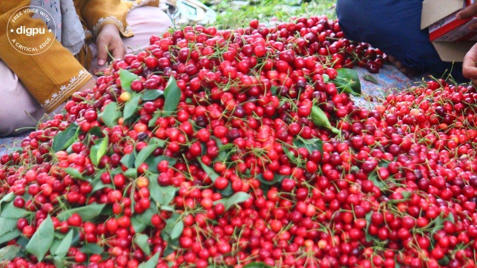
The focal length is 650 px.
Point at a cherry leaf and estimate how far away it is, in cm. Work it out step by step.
Pixel: (41, 239)
Endpoints: (35, 255), (50, 217)
Size in pixels = sqrt((50 - 35)^2 + (255 - 217)^2) = 41 px
Actual size ≈ 6.9 cm
Depth = focal length * actual size / size in pixels = 650 * 6.9 / 41 = 109.4 cm
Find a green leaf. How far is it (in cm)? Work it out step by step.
Pixel: (83, 211)
Endpoints: (57, 217), (103, 208)
Size in pixels = sqrt((103 - 57)^2 + (217 - 208)^2) = 47 px
Actual size ≈ 8.1 cm
Depth = focal length * actual size / size in pixels = 650 * 8.1 / 47 = 112.0 cm
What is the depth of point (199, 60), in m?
1.232
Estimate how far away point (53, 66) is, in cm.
155.4
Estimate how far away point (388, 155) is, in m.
1.200
